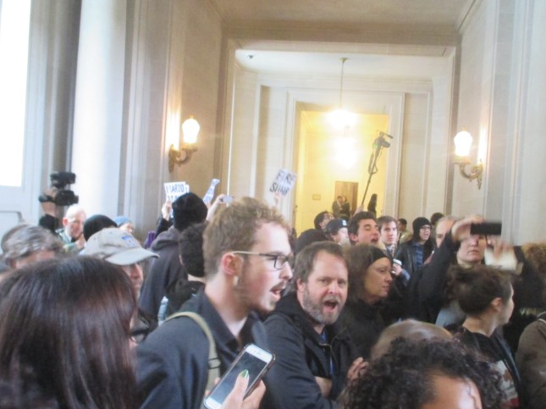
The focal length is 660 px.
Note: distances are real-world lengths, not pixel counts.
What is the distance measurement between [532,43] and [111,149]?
19.5 ft

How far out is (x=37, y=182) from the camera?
28.5 feet

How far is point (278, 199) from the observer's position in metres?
8.12

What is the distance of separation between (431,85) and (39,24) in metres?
13.3

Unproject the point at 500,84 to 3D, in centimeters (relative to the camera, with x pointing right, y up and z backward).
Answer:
(343, 180, -1008)

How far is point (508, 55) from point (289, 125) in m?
10.6

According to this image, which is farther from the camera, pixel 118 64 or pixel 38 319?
pixel 118 64

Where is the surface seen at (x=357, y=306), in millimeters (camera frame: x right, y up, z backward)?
(506, -608, -3924)

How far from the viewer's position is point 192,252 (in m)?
3.88

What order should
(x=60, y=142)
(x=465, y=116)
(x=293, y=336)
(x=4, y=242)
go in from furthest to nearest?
(x=465, y=116) > (x=60, y=142) > (x=4, y=242) > (x=293, y=336)

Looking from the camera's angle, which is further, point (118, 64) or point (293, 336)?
point (118, 64)

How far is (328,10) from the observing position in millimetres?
13957

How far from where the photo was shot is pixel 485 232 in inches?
157

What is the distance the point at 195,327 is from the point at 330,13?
12.9m

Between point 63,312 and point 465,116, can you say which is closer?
point 63,312

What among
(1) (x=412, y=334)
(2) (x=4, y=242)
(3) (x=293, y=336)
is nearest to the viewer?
(1) (x=412, y=334)

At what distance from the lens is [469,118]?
40.1ft

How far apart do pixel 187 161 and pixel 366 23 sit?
553cm

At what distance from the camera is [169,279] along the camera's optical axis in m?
4.63

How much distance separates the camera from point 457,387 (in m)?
1.75

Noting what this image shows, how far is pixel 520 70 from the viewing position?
9.34m

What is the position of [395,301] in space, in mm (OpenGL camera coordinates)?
(848, -668, -4540)

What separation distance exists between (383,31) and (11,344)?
1419cm
